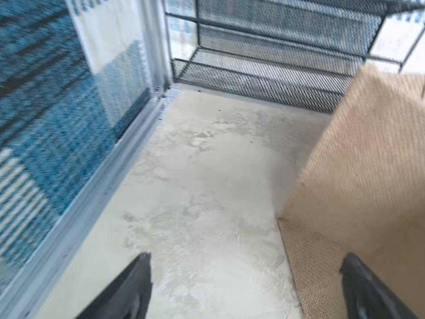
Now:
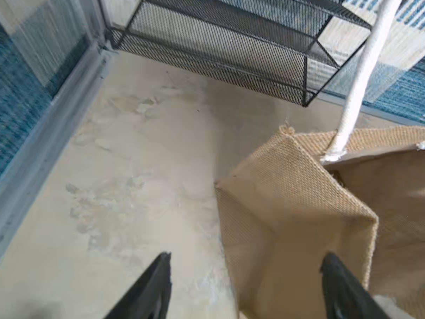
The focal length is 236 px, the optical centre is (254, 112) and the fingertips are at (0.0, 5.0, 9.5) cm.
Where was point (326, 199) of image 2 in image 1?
out of view
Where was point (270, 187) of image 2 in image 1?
[352, 173]
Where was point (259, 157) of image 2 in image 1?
[335, 133]
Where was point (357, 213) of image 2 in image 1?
out of view
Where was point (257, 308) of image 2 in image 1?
out of view
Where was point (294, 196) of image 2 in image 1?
[388, 170]
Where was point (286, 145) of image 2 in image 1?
[371, 89]
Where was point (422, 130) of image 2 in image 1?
out of view
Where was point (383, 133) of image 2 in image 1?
out of view
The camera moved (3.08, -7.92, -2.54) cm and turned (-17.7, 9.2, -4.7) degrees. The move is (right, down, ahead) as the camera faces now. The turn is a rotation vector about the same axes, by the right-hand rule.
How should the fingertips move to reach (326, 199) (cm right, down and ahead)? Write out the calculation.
Same point in image 1: out of view, so can't triangulate
Depth ≈ 19.2 cm
Right of the camera ≈ 5.9 cm
Down from the camera ≈ 6.7 cm
From the fingertips = (right, down, depth) - fingertips = (5.9, 6.7, 19.2) - (0.0, 5.0, 9.5) = (5.9, 1.7, 9.7) cm
Is that point where the fingertips would close? no
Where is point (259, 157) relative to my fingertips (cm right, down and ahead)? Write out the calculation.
Same point in image 1: (335, 133)
Lens distortion: small
With the camera's turn undone = (335, 133) rotated by (17.7, -9.2, 4.7) degrees = (296, 65)
Disparity in y = 65 - 157 = -92 px
Pixels from centre = 65 - 112 = -47 px
Depth = (focal length * move down - pixels from centre * move ahead) / disparity = (236 * (-7.92) - (-47) * (-2.54)) / (-92) = (-1869.12 - 119.38) / (-92) = -1988.5 / (-92) = 21.6 cm
Right of the camera ≈ 0.5 cm
Down from the camera ≈ 3.8 cm
From the fingertips = (right, down, depth) - fingertips = (0.5, 3.8, 21.6) - (0.0, 5.0, 9.5) = (0.5, -1.2, 12.1) cm
Is that point where the fingertips would close? no
